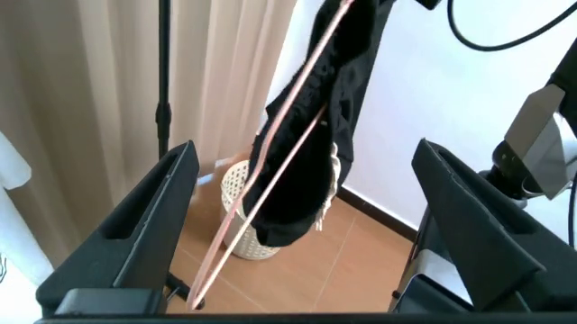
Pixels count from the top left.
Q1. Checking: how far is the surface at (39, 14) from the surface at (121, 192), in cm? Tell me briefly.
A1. Approximately 64.4 cm.

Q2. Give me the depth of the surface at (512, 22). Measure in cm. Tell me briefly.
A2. It's about 100.2 cm away.

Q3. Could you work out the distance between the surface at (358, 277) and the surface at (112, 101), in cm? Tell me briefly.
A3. Just about 129.9 cm.

